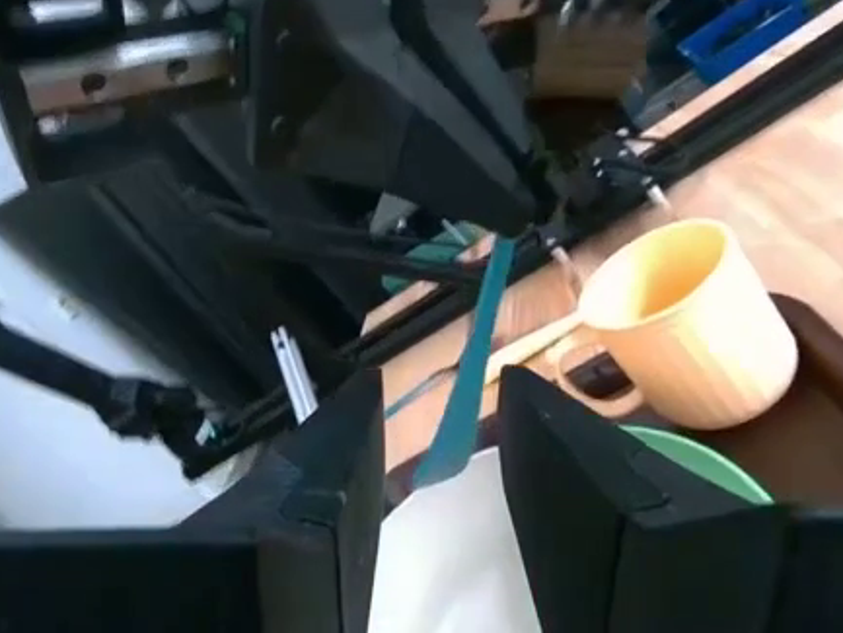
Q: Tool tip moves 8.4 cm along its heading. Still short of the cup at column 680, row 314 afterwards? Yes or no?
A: Yes.
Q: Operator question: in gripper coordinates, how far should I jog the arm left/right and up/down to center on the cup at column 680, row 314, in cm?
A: Right: 13.4 cm, down: 6.4 cm.
